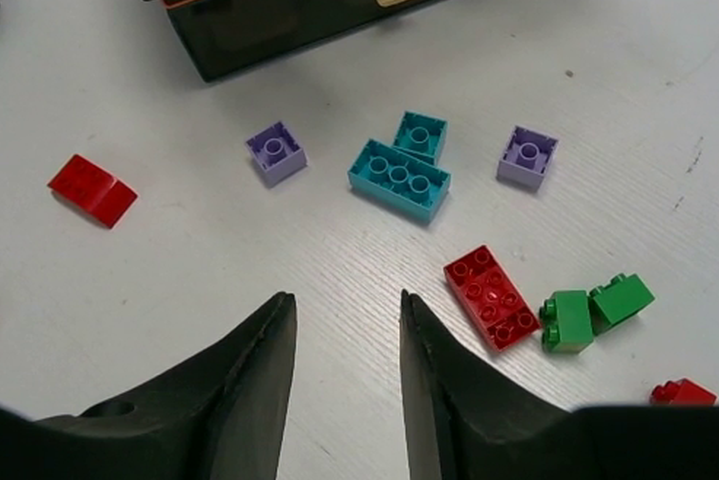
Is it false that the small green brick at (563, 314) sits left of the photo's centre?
Yes.
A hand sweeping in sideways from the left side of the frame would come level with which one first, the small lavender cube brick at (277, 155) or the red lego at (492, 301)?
The small lavender cube brick.
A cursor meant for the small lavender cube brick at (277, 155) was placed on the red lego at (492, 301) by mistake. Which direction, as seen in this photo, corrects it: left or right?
Left.
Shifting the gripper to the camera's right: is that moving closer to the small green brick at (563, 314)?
Yes.
